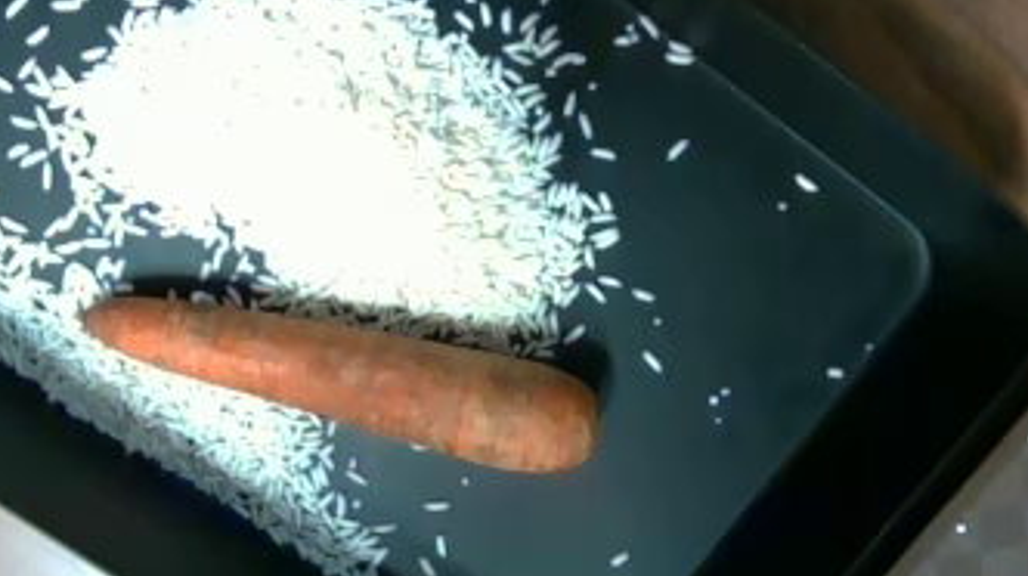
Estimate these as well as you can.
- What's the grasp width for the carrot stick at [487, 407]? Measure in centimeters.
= 2.1
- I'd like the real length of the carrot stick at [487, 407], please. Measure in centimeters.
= 12.7
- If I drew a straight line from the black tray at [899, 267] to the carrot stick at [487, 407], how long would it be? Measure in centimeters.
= 11.2
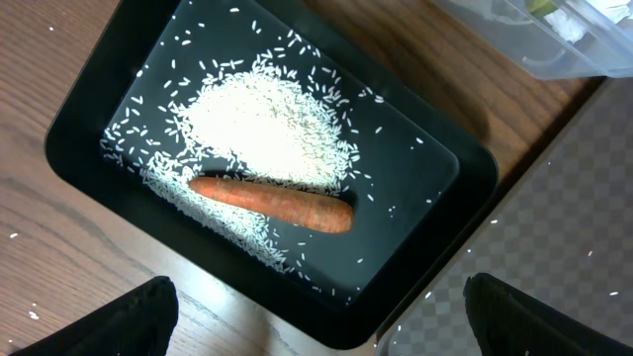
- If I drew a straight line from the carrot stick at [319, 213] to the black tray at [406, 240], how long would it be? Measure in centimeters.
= 8.1
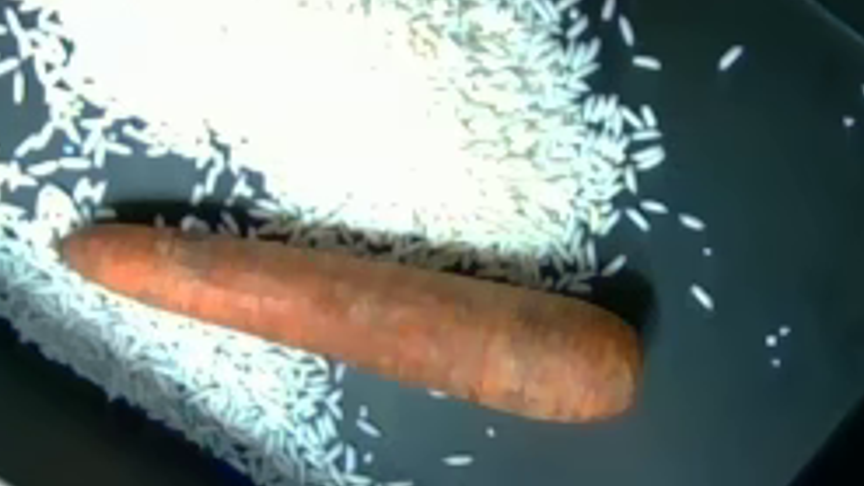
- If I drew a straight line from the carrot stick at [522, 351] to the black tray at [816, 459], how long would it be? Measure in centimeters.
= 8.0
